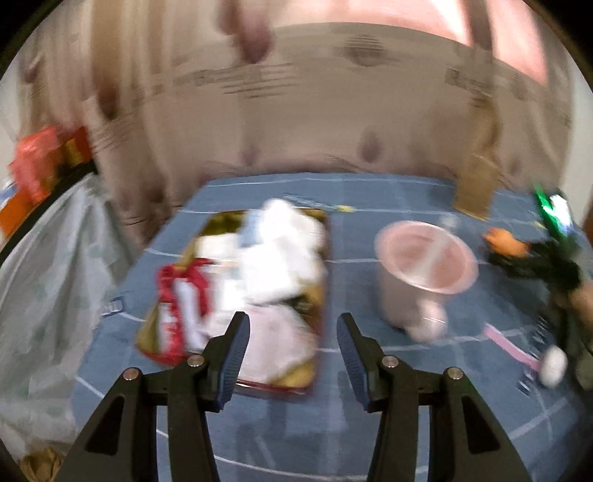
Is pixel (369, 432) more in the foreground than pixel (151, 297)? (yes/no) yes
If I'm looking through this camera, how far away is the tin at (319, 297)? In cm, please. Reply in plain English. The tin at (319, 297) lies at roughly 24.5 cm from the camera.
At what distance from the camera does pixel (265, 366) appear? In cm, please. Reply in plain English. The picture puts pixel (265, 366) at a depth of 16.8 cm.
